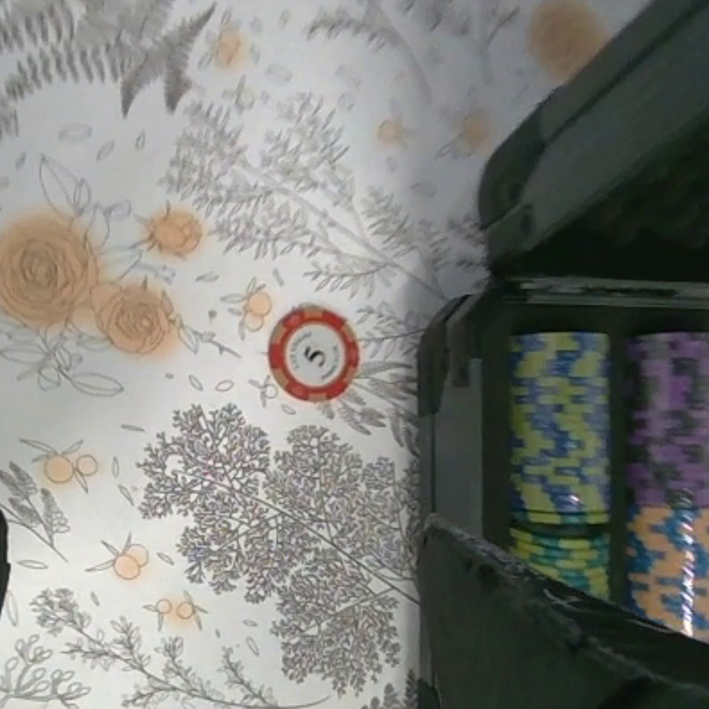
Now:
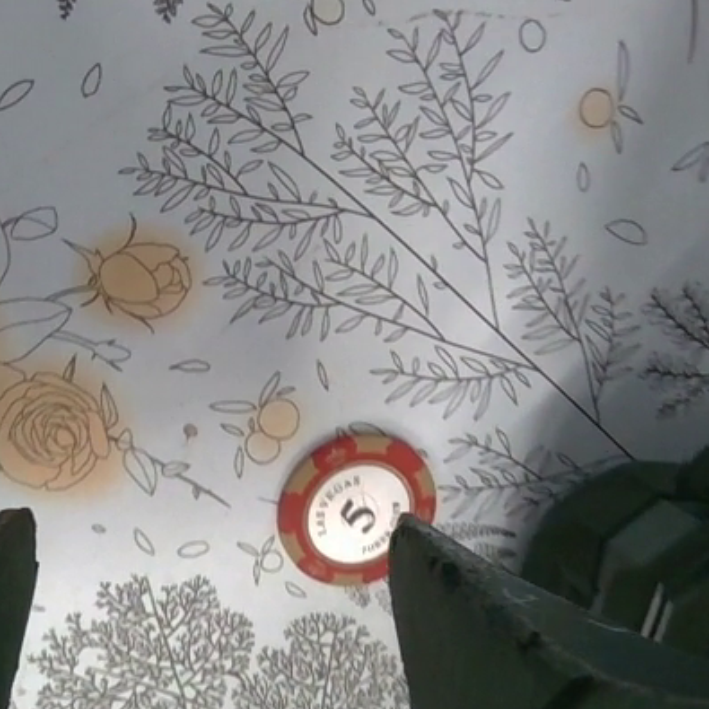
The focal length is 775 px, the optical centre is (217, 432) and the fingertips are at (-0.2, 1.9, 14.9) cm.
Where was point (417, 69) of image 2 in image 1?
[295, 121]
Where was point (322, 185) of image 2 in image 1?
[259, 180]
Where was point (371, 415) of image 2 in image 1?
[309, 298]
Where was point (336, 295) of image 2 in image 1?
[277, 234]
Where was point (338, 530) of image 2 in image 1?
[305, 365]
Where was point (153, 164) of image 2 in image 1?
[174, 176]
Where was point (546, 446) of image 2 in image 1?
[414, 310]
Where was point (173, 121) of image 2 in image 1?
[181, 156]
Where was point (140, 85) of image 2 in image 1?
[163, 141]
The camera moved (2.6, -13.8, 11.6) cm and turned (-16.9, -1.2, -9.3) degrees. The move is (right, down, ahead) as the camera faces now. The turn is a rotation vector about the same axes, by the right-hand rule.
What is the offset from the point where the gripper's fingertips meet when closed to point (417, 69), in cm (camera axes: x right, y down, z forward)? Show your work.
In image 1: (295, 121)
Lens distortion: small
Without the rotation = (295, 121) rotated by (16.9, 1.2, 9.3) degrees = (407, -168)
Shift in y = -168 − 69 = -237 px
Pixels from centre = -168 − 432 = -600 px
Depth = (focal length × move down − pixels from centre × move ahead) / shift = (775 × (-13.8) − (-600) × 11.6) / (-237) = (-10695 − (-6960)) / (-237) = -3735 / (-237) = 15.8 cm
Right of the camera = (x − centre x) × depth / focal length = (417 − 217) × 15.8 / 775 = 4.1 cm
Down from the camera = (y − centre y) × depth / focal length = (69 − 432) × 15.8 / 775 = -7.4 cm
From the fingertips = (right, down, depth) − fingertips = (4.1, -7.4, 15.8) − (-0.2, 1.9, 14.9) = (4.3, -9.3, 0.9) cm
Would the fingertips close on that exact spot? no
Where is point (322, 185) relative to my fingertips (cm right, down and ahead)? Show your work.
In image 1: (259, 180)
Lens distortion: small
Without the rotation = (259, 180) rotated by (16.9, 1.2, 9.3) degrees = (351, -95)
Shift in y = -95 − 185 = -280 px
Pixels from centre = -95 − 432 = -527 px
Depth = (focal length × move down − pixels from centre × move ahead) / shift = (775 × (-13.8) − (-527) × 11.6) / (-280) = (-10695 − (-6113.2)) / (-280) = -4581.8 / (-280) = 16.4 cm
Right of the camera = (x − centre x) × depth / focal length = (322 − 217) × 16.4 / 775 = 2.2 cm
Down from the camera = (y − centre y) × depth / focal length = (185 − 432) × 16.4 / 775 = -5.2 cm
From the fingertips = (right, down, depth) − fingertips = (2.2, -5.2, 16.4) − (-0.2, 1.9, 14.9) = (2.4, -7.1, 1.5) cm
Would the fingertips close on that exact spot? no
